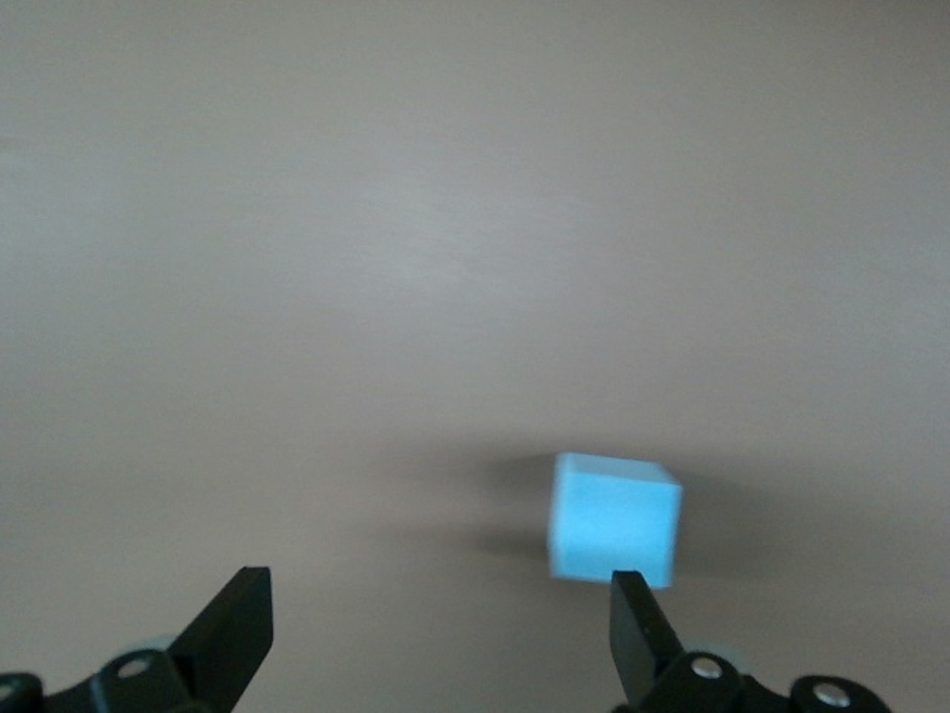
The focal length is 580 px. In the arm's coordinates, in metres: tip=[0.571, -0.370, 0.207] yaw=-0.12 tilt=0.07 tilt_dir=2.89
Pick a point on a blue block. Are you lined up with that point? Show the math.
Blue block: at (615, 516)
Spot straight below the gripper: (485, 434)
Error right in the picture ≈ 0.074 m
Error up in the picture ≈ -0.035 m
Picture right, in the arm's axes = (cos(yaw), sin(yaw)) = (cos(-0.12), sin(-0.12)) = (0.993, -0.120)
Picture up, in the arm's axes = (-sin(yaw), cos(yaw)) = (0.120, 0.993)
Move = error right × picture right + error up × picture up = 0.074 × (0.993, -0.120) + (-0.035) × (0.120, 0.993) = (0.069, -0.044) m
Target = tip + move = (0.571, -0.370) + (0.069, -0.044) = (0.640, -0.414) m
Distance to move = √(0.069² + (-0.044)²) = 0.082 m
Lined up (within 0.02 m)? 0.082 ≥ 0.02, so no
